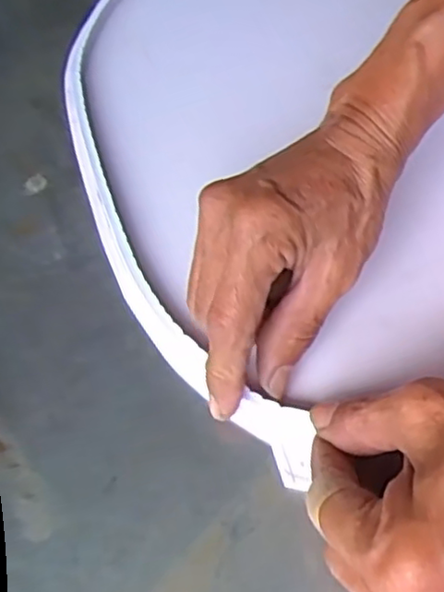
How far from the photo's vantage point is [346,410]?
0.261 m

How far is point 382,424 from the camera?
0.240 meters

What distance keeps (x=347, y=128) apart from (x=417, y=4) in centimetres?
6.7

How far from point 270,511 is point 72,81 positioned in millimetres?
284

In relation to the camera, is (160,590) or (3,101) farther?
(3,101)

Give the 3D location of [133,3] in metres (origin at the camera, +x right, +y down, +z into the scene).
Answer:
(-0.067, -0.218, 0.454)

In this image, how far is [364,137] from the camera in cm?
27.3

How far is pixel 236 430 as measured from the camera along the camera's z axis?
303mm

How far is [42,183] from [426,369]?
0.243m

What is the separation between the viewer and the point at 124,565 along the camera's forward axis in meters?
0.283

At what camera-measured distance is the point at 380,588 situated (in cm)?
19.8

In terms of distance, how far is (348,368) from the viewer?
303 millimetres

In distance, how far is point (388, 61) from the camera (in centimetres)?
27.6

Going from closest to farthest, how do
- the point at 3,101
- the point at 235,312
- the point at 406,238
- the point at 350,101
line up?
the point at 235,312, the point at 350,101, the point at 406,238, the point at 3,101

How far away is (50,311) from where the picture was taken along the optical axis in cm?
33.9

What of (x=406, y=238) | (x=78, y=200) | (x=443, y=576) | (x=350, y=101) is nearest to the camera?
(x=443, y=576)

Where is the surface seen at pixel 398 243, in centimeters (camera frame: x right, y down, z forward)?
(9.4, -2.8, 32.6)

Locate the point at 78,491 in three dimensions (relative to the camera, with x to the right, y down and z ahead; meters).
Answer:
(-0.060, 0.082, 0.298)

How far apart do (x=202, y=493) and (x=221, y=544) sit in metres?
0.022

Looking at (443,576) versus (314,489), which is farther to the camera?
(314,489)

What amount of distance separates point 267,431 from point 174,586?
0.069 meters

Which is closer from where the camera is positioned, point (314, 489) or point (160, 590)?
point (314, 489)

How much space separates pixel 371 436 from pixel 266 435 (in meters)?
0.063
